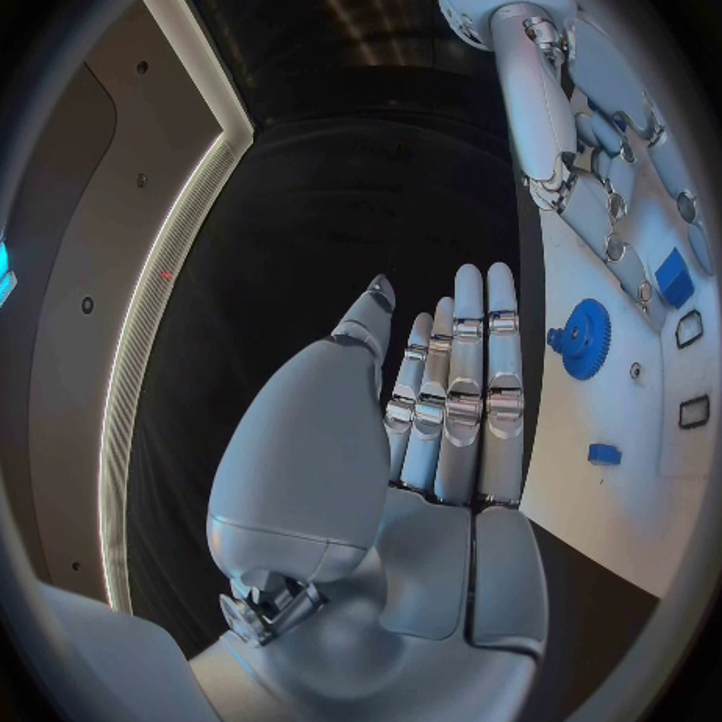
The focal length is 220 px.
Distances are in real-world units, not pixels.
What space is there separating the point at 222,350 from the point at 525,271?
0.83 metres

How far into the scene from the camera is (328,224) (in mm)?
648

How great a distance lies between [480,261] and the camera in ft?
1.74

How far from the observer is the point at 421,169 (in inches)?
24.52

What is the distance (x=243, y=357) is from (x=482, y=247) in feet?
2.54

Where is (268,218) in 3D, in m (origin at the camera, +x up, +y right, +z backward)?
(0.443, -0.357, -0.717)

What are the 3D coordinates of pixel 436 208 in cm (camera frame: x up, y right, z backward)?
(38.0, 23.7, -58.6)

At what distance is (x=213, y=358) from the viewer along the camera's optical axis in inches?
25.81

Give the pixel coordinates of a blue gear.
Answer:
[577,328]

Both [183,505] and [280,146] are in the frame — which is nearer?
[183,505]

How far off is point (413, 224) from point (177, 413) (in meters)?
1.01

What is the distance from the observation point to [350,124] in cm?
72.9

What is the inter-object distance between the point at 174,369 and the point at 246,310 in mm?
430

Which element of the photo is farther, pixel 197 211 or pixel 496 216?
pixel 197 211

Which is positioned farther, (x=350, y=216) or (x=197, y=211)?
(x=197, y=211)

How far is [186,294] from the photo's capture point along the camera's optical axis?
0.77 metres

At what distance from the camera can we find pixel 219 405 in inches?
24.27

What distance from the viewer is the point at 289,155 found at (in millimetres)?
767
